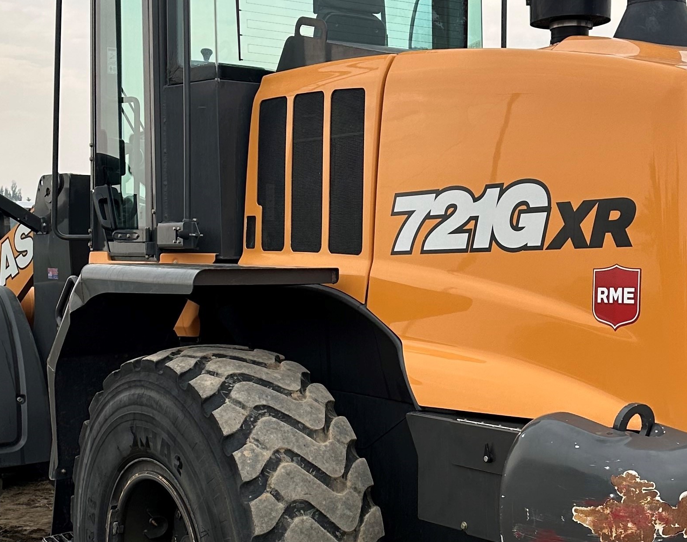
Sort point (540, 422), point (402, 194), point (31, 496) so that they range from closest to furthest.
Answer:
point (540, 422)
point (402, 194)
point (31, 496)

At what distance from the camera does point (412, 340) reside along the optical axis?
345 cm

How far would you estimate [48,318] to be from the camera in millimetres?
5394

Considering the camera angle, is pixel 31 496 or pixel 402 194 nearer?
pixel 402 194

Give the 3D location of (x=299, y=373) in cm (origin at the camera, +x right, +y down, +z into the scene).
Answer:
(-14, 32, 347)

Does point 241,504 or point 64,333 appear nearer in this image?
point 241,504

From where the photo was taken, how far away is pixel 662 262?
2968 mm

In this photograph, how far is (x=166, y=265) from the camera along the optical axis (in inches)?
148

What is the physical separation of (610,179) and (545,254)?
278mm

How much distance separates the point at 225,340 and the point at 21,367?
1438 millimetres

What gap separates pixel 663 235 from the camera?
2.97 m

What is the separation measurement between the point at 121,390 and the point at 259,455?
762mm

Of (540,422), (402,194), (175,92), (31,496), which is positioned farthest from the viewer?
(31,496)

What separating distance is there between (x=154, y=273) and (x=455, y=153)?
3.50ft

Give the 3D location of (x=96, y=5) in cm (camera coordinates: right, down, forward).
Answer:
(-105, -113, 486)

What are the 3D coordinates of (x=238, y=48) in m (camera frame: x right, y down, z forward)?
(-0.38, -0.81, 4.15)

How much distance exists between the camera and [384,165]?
11.9ft

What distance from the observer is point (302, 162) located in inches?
155

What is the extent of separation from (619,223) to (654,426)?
55cm

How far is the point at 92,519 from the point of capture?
3.88 m

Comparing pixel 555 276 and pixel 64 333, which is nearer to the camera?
pixel 555 276

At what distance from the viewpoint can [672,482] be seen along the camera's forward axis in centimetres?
272

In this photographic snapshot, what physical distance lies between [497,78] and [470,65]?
0.39 feet
